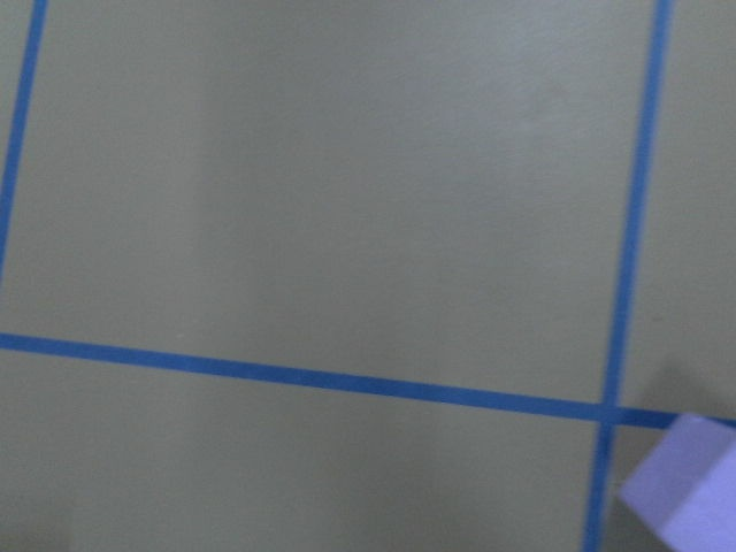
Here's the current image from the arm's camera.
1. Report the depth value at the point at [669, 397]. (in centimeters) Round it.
30 cm
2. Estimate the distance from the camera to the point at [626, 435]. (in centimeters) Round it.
30 cm
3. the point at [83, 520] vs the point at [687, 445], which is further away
The point at [83, 520]
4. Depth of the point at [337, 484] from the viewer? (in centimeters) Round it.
31 cm
